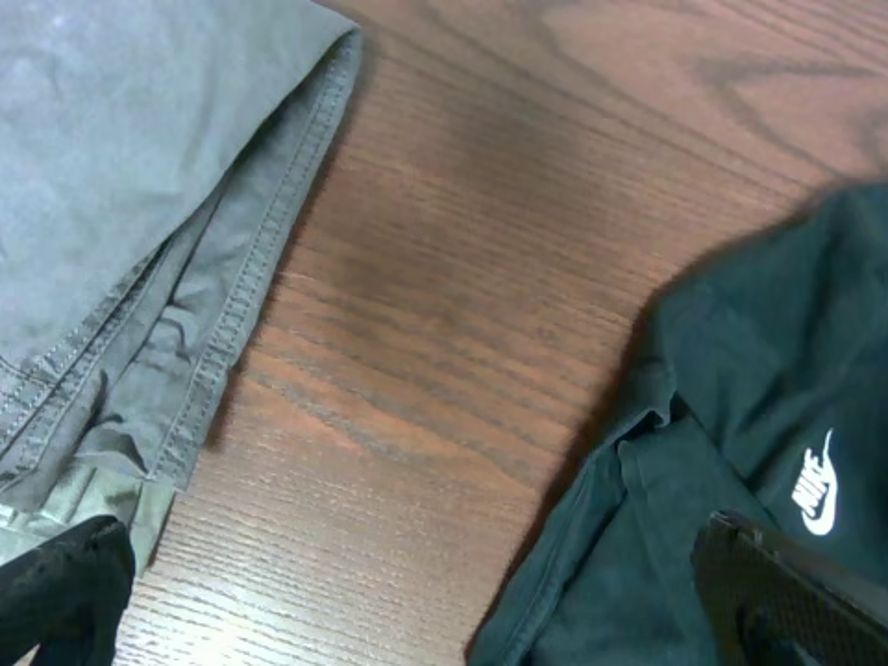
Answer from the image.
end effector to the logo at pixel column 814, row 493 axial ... 15.5 centimeters.
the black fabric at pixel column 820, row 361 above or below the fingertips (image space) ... Above.
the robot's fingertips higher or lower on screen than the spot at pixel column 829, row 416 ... Lower.
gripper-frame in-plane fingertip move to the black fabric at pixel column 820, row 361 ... Right 20.1 centimeters, down 7.1 centimeters.
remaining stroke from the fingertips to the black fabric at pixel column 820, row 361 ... 19.0 centimeters.
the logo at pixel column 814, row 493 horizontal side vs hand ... Right.
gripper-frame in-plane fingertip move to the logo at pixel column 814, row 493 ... Right 19.3 centimeters, down 12.4 centimeters.
